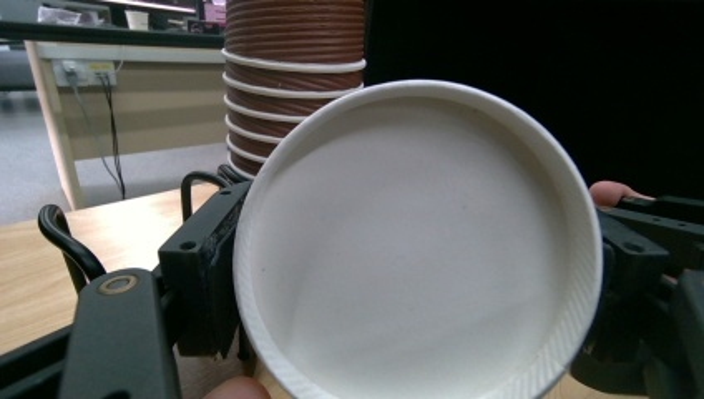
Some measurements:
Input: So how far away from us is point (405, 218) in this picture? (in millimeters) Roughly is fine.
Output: 81
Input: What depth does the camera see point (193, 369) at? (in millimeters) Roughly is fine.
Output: 234
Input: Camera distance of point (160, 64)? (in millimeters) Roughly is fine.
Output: 1342
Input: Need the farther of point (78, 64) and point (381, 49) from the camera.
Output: point (381, 49)
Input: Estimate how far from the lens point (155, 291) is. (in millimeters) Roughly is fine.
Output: 66
